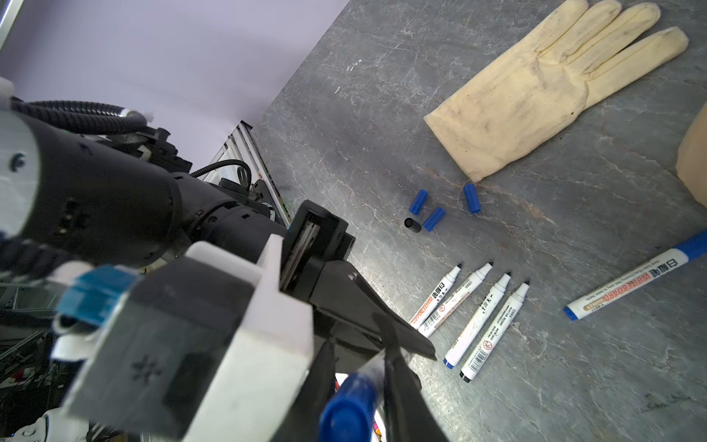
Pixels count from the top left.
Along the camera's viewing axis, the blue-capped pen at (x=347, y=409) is 6.1 cm out.
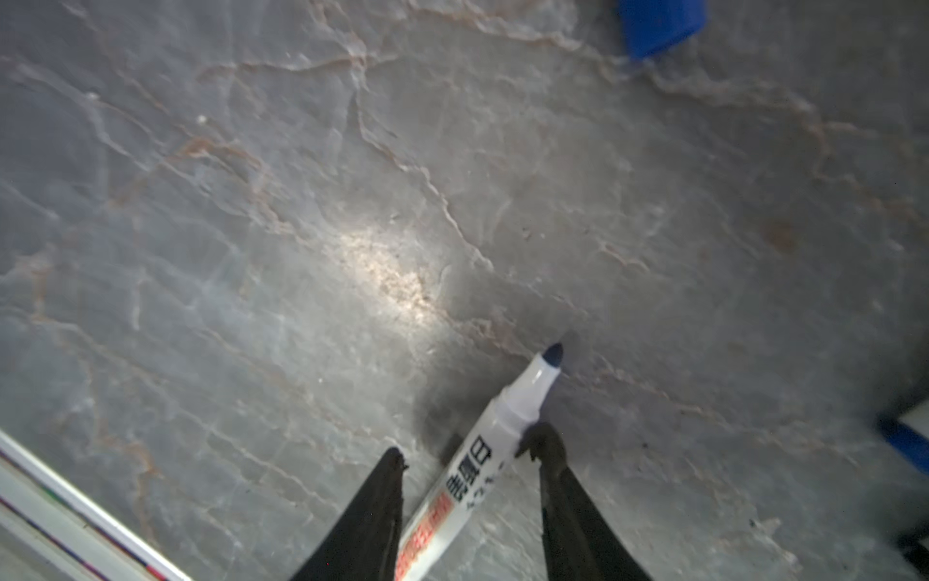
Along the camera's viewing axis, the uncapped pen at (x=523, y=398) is 9.1 cm out.
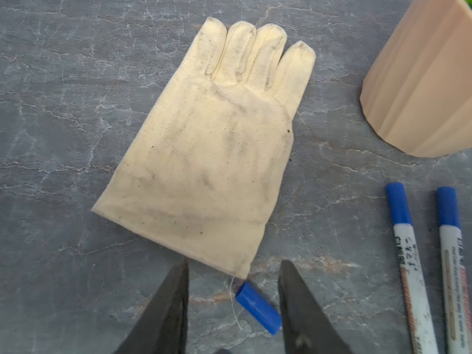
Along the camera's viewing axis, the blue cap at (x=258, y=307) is 16.4 cm out.
